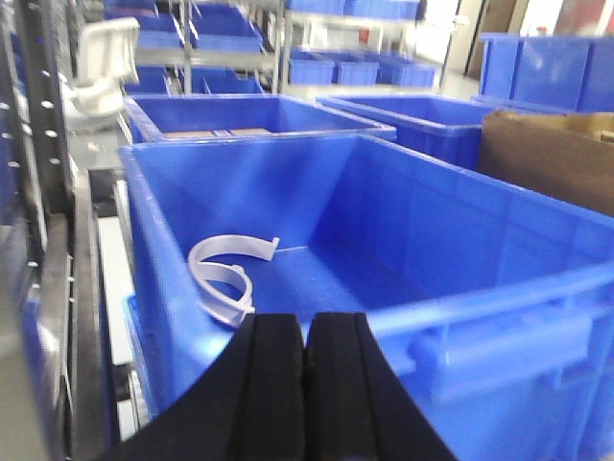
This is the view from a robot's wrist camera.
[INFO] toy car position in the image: not in frame
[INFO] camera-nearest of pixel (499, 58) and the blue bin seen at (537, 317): blue bin seen at (537, 317)
